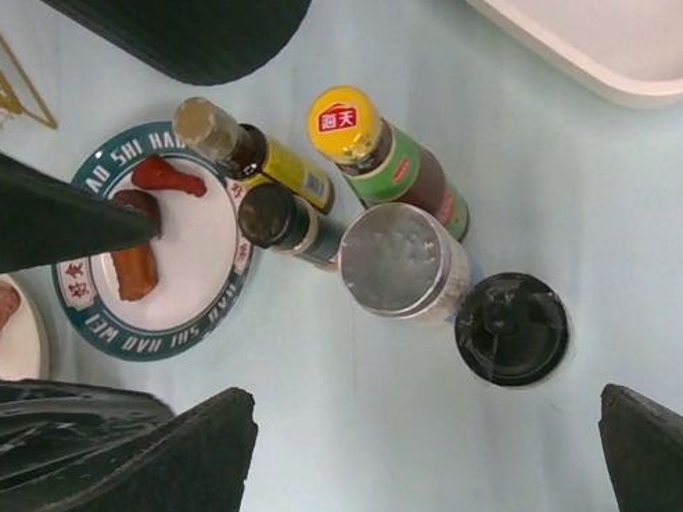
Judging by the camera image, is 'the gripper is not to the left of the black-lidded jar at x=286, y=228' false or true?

true

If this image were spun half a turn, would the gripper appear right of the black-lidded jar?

no

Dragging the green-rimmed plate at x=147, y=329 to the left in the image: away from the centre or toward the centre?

away from the centre

